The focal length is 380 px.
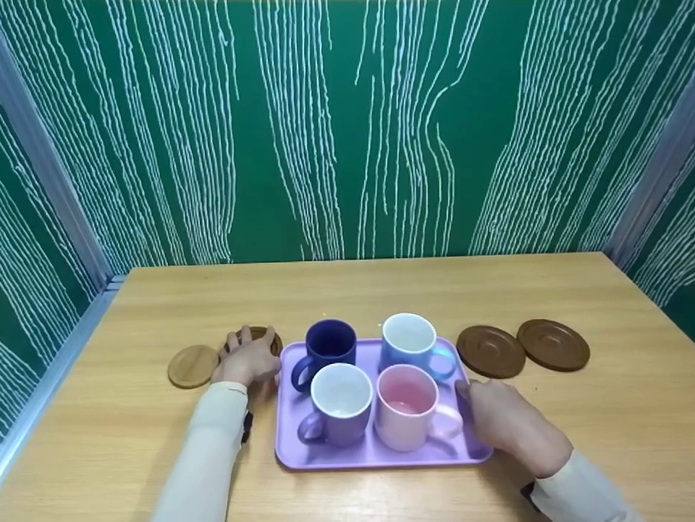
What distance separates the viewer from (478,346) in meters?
0.696

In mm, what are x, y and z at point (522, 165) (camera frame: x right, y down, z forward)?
(347, -190, 810)

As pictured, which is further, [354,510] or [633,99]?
[633,99]

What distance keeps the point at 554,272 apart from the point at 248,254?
682 mm

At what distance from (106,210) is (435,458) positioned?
788 millimetres

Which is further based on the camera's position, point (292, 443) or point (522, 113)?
point (522, 113)

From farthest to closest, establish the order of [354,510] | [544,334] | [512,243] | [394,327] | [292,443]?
[512,243], [544,334], [394,327], [292,443], [354,510]

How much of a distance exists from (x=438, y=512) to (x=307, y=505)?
0.543ft

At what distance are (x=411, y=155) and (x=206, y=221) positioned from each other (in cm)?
45.6

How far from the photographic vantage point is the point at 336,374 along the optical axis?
521mm

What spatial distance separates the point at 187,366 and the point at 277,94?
0.506 m

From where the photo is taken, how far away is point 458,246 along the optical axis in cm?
92.5

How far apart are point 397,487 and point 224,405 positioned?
0.825 ft

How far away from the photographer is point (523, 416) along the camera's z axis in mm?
484

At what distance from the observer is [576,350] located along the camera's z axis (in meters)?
0.696

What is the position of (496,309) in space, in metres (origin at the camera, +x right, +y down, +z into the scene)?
(0.285, 0.093, 0.778)

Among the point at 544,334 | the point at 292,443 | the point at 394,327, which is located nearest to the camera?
the point at 292,443

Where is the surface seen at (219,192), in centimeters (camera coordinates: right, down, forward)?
(-27.0, -14.4, 78.0)

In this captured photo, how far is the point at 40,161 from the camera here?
26.85 inches

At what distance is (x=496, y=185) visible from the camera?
0.833m

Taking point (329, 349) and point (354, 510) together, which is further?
point (329, 349)

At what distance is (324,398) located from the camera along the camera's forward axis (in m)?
0.500

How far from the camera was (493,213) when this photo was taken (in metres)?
0.875
